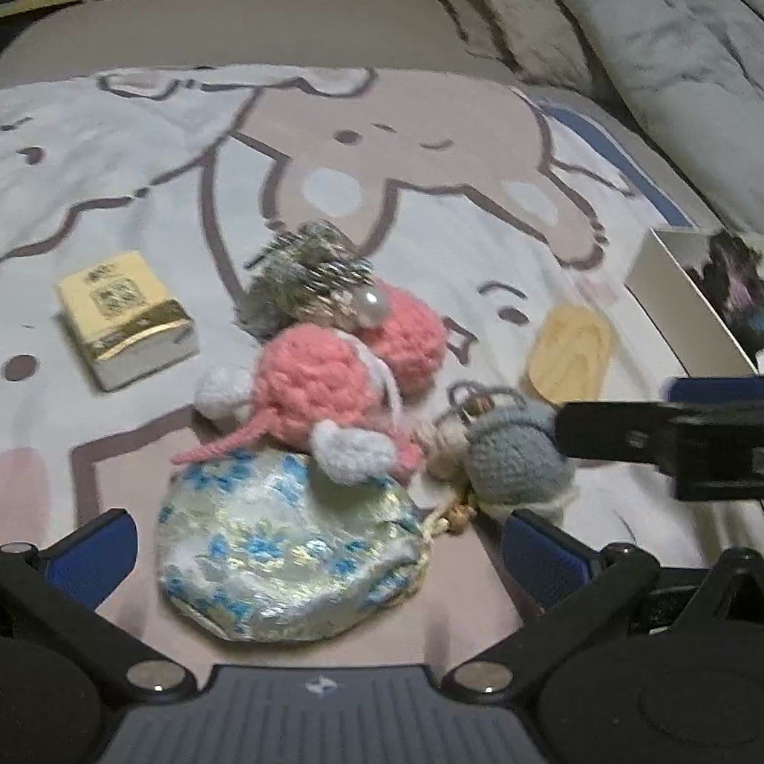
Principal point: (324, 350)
Q: Where is the blue-and-gold floral brocade pouch located with respect to the camera? Answer as x, y, z in cm, with axes x forward, y right, z up.
A: [18.7, -1.9, -5.9]
